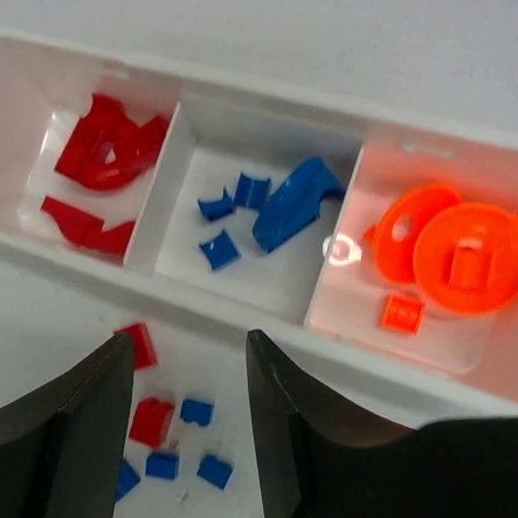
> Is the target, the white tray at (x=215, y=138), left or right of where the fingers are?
Going by the photo, right.
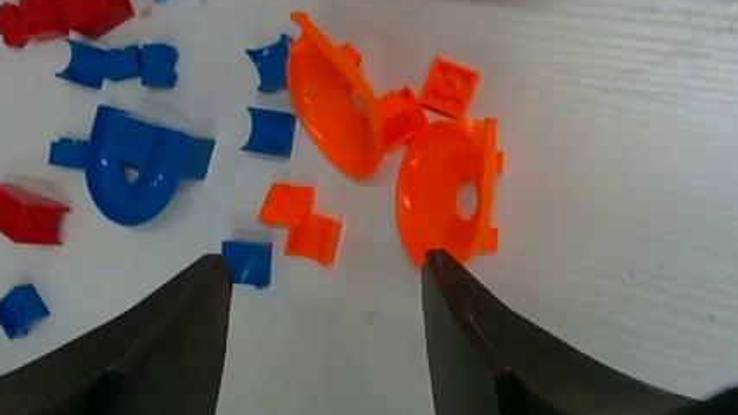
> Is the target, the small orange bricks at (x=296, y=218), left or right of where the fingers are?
Going by the photo, left.
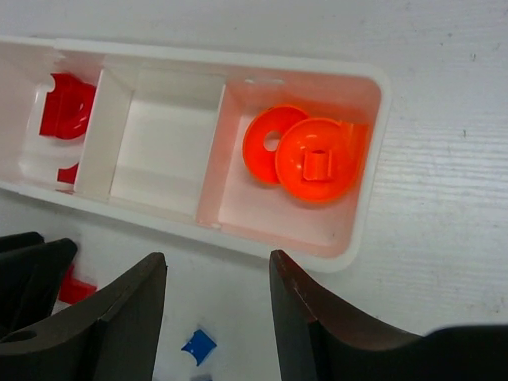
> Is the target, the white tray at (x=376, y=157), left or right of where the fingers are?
Going by the photo, right.
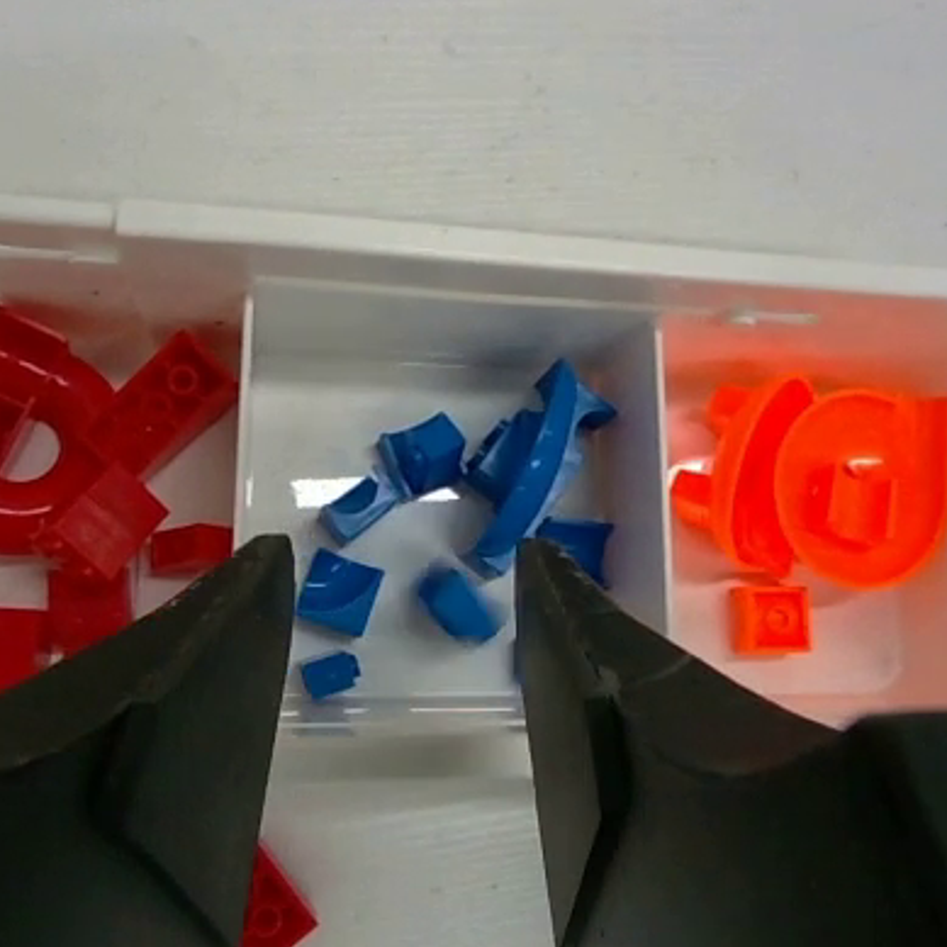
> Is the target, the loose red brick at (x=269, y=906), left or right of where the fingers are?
Going by the photo, left.
